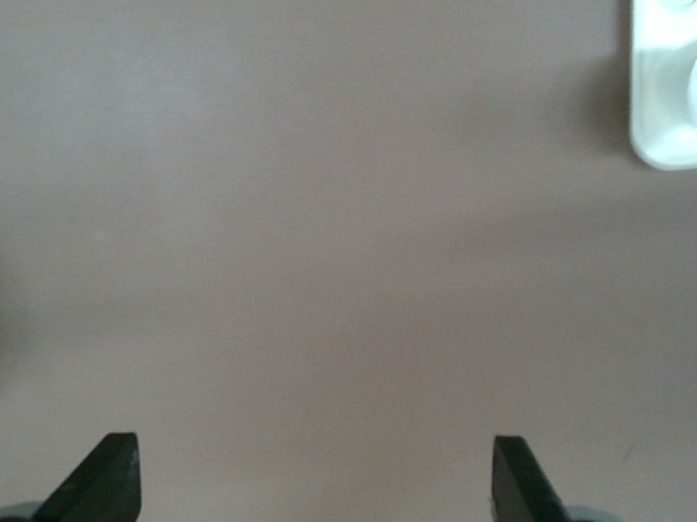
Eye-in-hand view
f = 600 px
In the pointing direction, the distance still to close between the jaws and the tray seen at (659, 126) is 30.8 cm.
From the hand's current position, the tray seen at (659, 126) is to the right.
